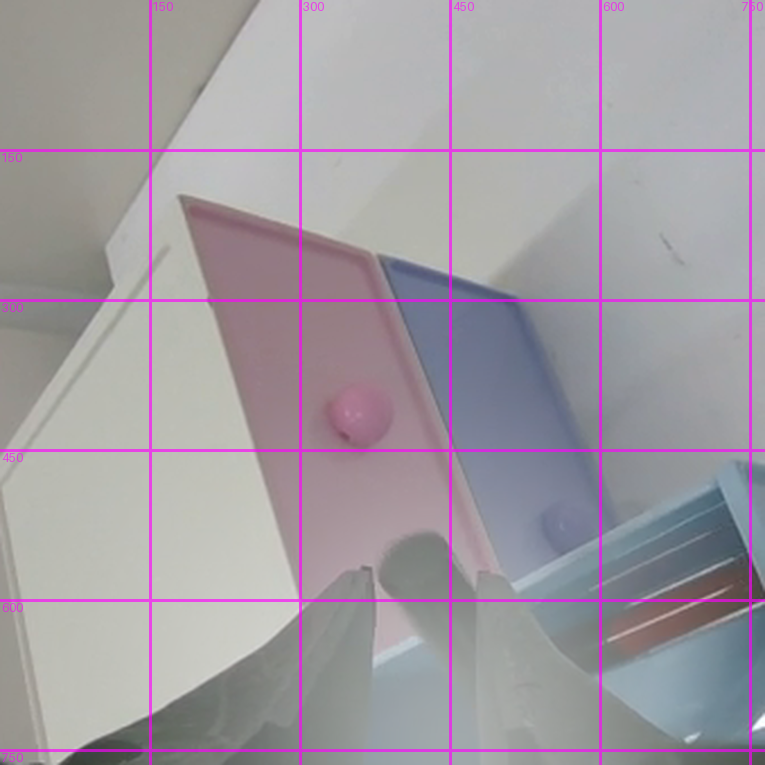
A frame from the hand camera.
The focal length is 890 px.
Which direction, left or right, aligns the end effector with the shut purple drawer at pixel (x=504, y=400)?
right
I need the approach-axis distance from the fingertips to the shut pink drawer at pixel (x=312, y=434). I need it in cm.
9.1 cm
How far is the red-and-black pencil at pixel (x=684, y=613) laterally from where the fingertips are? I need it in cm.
right: 6.3 cm
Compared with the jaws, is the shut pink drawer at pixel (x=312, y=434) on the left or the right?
left
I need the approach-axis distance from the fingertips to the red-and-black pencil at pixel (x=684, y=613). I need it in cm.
3.7 cm
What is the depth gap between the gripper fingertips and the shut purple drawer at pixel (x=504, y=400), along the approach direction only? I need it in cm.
15.6 cm
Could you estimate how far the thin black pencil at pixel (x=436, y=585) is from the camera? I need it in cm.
14.6 cm
